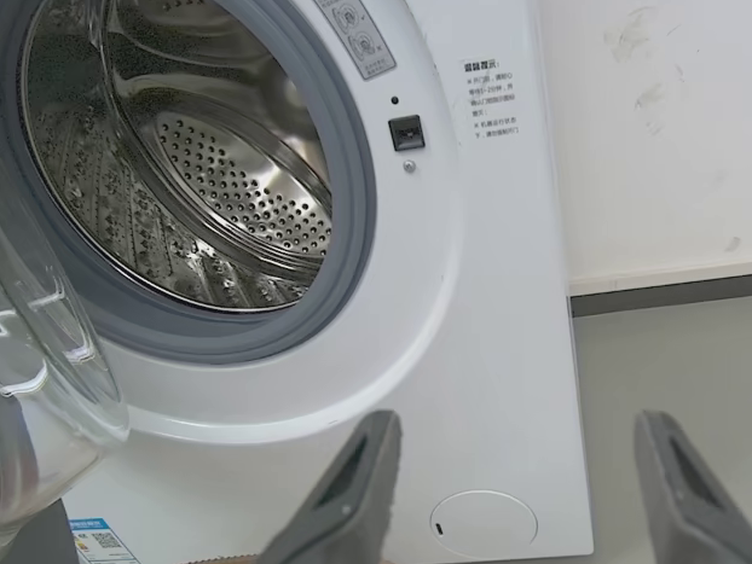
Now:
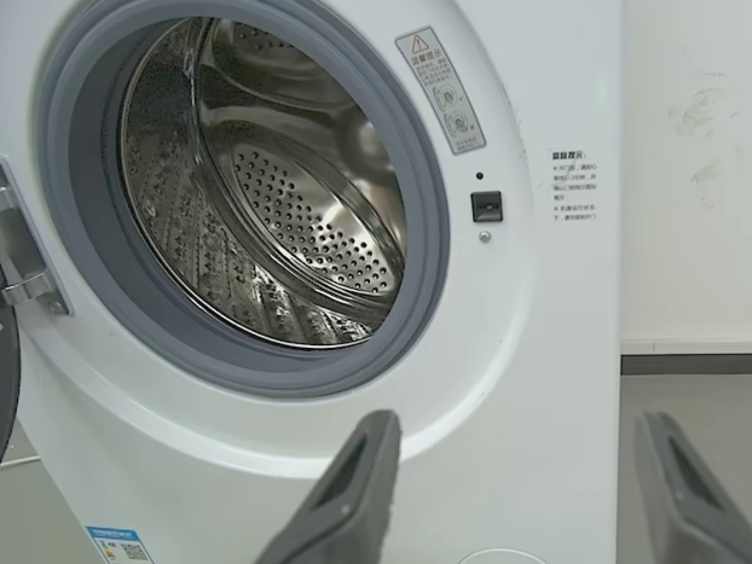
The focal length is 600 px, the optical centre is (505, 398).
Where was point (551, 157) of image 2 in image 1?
[464, 70]
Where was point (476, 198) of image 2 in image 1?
[395, 125]
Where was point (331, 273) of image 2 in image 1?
[276, 240]
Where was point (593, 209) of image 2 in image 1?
[514, 122]
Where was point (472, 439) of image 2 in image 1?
[426, 382]
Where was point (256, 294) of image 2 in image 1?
[199, 267]
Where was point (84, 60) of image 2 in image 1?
out of view
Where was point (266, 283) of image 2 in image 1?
[209, 256]
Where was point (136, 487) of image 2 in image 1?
[95, 473]
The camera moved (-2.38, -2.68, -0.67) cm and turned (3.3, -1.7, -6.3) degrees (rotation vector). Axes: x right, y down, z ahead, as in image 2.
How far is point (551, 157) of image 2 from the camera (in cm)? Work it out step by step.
In image 1: (464, 70)
Lens distortion: small
Without the rotation = (464, 70) rotated by (-3.3, 1.7, 6.3) degrees = (516, 112)
Shift in y = 112 - 157 = -45 px
Pixels from centre = 112 - 398 = -286 px
Depth = (focal length · move down - pixels from centre · move ahead) / shift = (600 · (-2.68) - (-286) · (-0.67)) / (-45) = (-1608 - 191.62) / (-45) = -1799.62 / (-45) = 40.0 cm
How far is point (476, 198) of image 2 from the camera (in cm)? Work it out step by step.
In image 1: (395, 125)
Lens distortion: small
Without the rotation = (395, 125) rotated by (-3.3, 1.7, 6.3) degrees = (444, 158)
Shift in y = 158 - 198 = -40 px
Pixels from centre = 158 - 398 = -240 px
Depth = (focal length · move down - pixels from centre · move ahead) / shift = (600 · (-2.68) - (-240) · (-0.67)) / (-40) = (-1608 - 160.8) / (-40) = -1768.8 / (-40) = 44.2 cm
